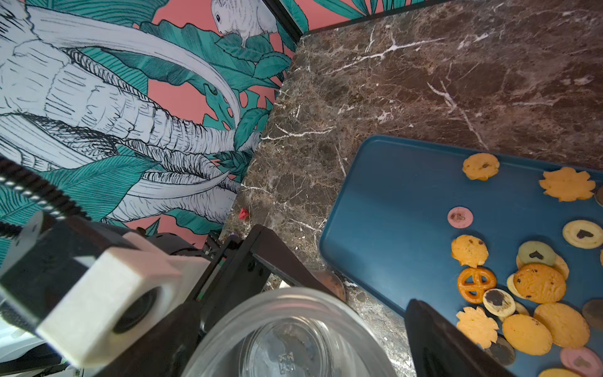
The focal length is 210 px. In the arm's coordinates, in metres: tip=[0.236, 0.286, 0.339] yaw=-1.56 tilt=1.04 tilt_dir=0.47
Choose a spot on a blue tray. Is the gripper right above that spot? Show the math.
Blue tray: at (388, 236)
Where the gripper would land: (423, 301)
Gap right in the image: about -0.035 m
Gap up in the image: about 0.098 m
Image right, in the arm's axes = (cos(yaw), sin(yaw)) = (cos(-1.56), sin(-1.56)) = (0.011, -1.000)
Image up, in the arm's axes = (-sin(yaw), cos(yaw)) = (1.000, 0.011)
Move = gap right * image right + gap up * image up = -0.035 * (0.011, -1.000) + 0.098 * (1.000, 0.011) = (0.098, 0.036) m
Goal = tip + move = (0.236, 0.286) + (0.098, 0.036) = (0.334, 0.322) m
Distance to move = sqrt(0.098^2 + 0.036^2) = 0.104 m
Lined up (within 0.02 m)? 0.104 >= 0.02, so no
